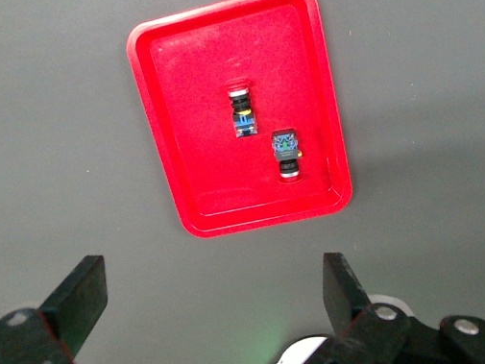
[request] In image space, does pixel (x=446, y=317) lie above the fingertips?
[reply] no
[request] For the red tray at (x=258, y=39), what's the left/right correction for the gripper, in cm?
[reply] right by 3.7
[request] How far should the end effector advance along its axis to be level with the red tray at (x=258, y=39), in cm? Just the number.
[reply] 37.2
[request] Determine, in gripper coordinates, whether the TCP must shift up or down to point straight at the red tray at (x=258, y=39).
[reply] up
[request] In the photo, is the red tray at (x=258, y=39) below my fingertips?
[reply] no
